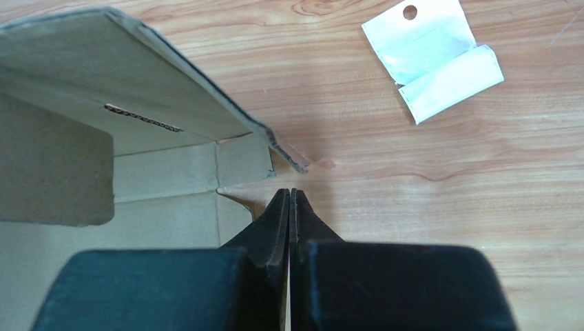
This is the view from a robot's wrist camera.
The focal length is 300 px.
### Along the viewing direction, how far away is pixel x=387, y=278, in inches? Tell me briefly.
Close to 1.2 in.

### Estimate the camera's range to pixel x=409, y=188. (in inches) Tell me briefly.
6.4 in from the camera.

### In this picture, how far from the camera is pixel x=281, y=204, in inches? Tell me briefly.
I'd say 4.8 in.

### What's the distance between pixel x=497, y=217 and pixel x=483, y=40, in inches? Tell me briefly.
About 3.9 in, straight-line.

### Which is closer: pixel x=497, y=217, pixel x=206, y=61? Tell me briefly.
Pretty sure it's pixel x=497, y=217.

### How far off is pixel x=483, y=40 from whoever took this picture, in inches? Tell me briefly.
Estimated at 6.5 in.

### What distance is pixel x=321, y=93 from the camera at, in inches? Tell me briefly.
I'd say 6.8 in.

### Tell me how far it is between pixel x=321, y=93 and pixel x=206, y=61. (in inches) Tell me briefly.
roughly 2.9 in

